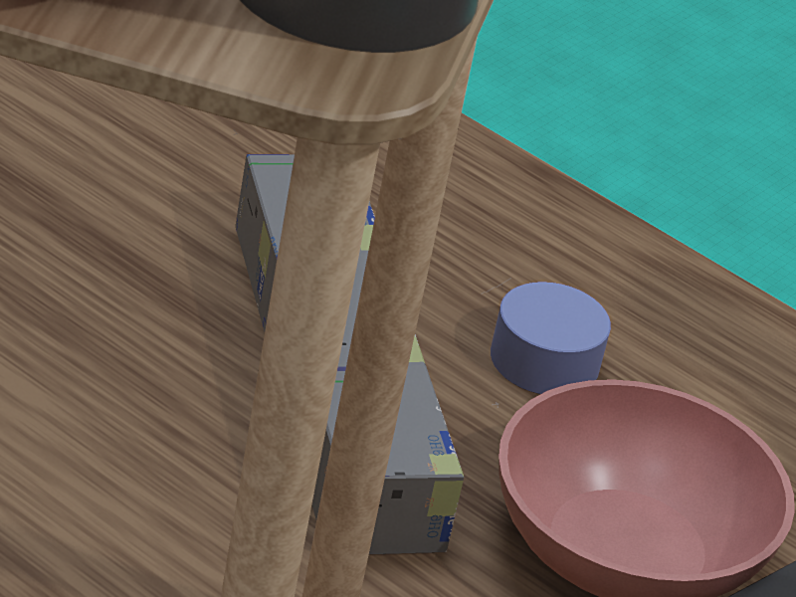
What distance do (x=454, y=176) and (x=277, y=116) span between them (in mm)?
558

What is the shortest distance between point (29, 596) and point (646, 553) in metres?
0.22

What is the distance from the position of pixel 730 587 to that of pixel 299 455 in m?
0.31

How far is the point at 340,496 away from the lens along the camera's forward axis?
33.54 inches

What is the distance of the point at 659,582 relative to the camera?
0.91m

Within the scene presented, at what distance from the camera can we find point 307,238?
61.8 cm

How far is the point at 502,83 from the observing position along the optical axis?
2.73 metres

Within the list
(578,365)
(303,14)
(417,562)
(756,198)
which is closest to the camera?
(303,14)

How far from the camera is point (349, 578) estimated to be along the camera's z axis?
87.3cm

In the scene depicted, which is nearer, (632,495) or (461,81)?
(461,81)

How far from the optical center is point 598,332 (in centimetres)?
103.6

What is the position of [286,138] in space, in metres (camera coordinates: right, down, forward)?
(-0.048, -0.068, 1.148)

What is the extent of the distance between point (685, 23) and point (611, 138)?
0.26 m

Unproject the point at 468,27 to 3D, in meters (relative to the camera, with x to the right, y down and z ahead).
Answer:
(0.016, -0.063, 0.626)

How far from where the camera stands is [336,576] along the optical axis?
0.87 meters

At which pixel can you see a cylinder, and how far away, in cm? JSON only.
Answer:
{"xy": [549, 336], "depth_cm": 102.9}

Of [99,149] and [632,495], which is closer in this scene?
[632,495]

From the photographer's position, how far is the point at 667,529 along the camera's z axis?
97.9 cm
